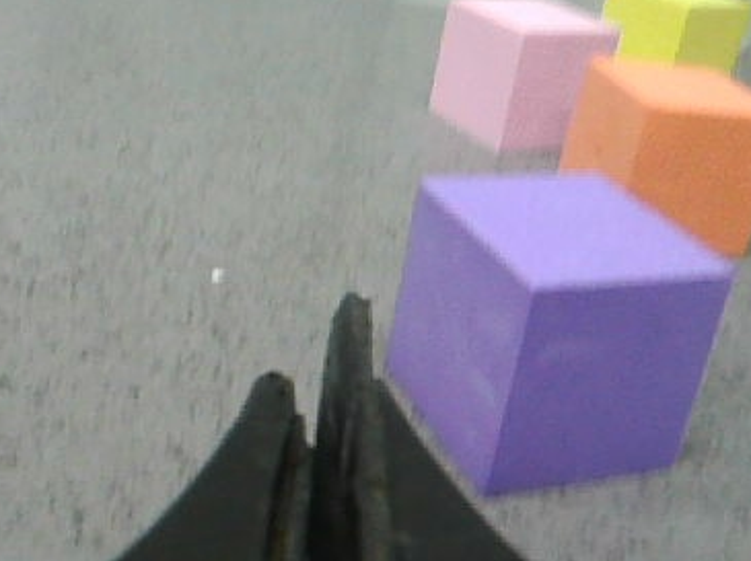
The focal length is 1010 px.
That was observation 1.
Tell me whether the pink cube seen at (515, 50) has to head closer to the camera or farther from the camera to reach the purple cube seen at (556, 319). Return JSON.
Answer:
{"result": "closer"}
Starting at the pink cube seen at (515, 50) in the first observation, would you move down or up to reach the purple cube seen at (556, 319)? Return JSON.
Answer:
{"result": "down"}
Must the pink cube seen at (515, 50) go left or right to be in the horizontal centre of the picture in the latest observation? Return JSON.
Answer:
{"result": "left"}
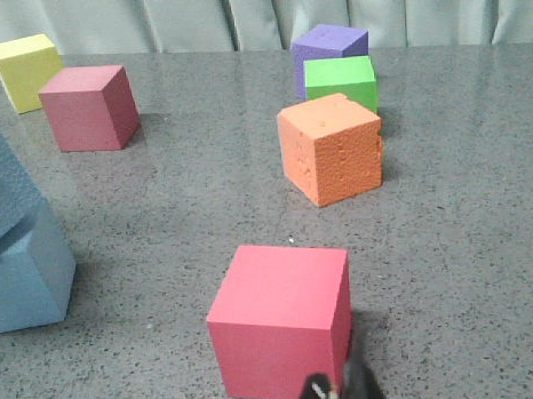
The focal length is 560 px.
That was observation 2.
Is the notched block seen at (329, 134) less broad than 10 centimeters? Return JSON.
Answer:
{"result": true}
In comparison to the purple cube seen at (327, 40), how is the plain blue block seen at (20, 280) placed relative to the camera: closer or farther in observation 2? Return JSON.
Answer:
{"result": "closer"}
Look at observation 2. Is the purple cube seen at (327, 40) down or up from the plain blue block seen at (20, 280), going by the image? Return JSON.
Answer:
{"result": "up"}
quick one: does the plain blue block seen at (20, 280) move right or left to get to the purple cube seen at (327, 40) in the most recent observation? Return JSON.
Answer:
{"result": "right"}
